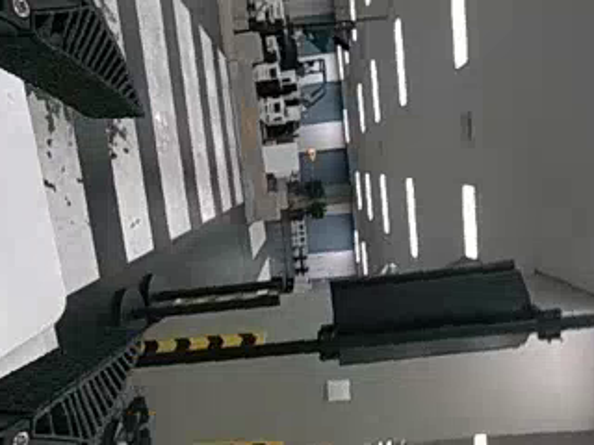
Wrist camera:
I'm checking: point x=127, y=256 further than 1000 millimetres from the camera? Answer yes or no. Yes.
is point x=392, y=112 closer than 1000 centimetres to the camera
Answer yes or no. Yes.
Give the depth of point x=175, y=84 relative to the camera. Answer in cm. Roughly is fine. About 354 centimetres.
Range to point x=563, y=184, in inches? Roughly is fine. About 99 inches.
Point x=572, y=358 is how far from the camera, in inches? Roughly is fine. About 86 inches.
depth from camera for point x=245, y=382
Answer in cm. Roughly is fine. About 227 centimetres.
